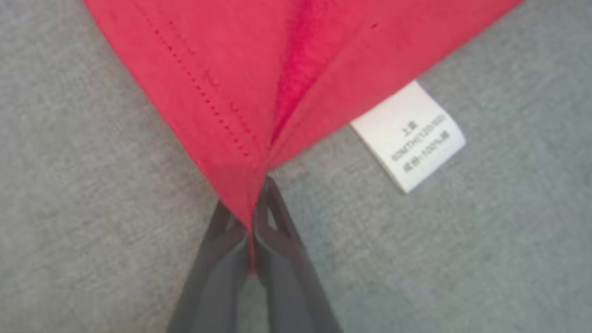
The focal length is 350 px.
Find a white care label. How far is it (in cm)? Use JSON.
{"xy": [411, 135], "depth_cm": 10.5}
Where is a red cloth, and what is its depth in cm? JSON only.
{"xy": [280, 2], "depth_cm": 10.9}
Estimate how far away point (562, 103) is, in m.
0.114
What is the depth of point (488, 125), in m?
0.110
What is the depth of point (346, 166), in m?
0.104
